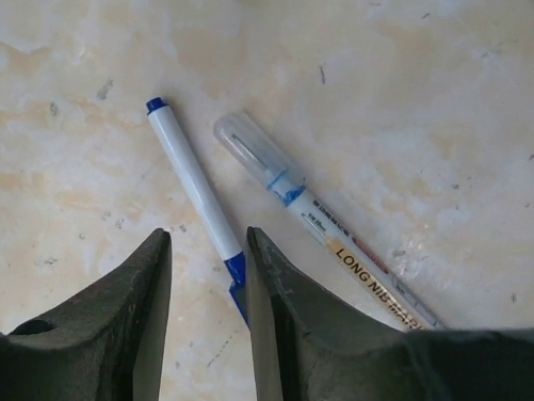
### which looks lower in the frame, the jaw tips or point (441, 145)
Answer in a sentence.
In the frame, the jaw tips appear lower than point (441, 145).

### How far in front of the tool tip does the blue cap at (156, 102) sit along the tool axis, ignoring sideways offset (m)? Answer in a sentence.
That'd be 0.064 m.

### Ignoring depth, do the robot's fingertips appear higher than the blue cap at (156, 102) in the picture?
No.

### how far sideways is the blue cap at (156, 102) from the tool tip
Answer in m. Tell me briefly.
0.022 m left, more or less.

